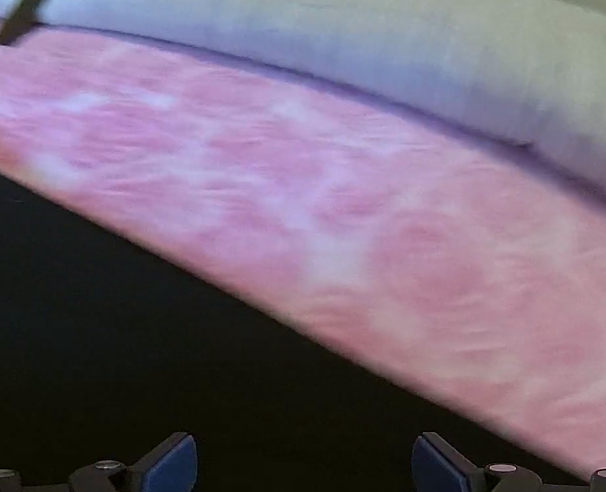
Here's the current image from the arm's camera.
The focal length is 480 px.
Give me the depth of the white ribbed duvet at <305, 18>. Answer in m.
I'd estimate 0.556 m.

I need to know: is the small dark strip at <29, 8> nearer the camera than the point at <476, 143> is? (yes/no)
No.

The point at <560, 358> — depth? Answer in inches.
That's 13.2 in.

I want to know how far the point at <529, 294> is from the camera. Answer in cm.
Roughly 38.0 cm from the viewpoint.

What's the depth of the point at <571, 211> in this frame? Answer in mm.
Roughly 481 mm from the viewpoint.

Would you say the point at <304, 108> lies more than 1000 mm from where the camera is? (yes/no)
No.

